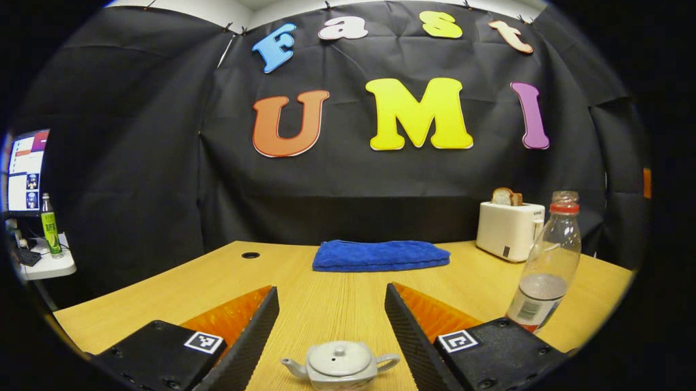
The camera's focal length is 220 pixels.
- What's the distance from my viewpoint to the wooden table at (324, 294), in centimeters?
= 35.6
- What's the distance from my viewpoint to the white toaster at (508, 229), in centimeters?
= 42.4
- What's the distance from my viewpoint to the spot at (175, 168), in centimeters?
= 64.3
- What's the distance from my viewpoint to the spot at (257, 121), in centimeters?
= 73.7
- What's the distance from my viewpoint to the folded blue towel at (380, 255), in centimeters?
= 49.5
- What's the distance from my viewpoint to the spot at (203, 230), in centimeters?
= 72.8
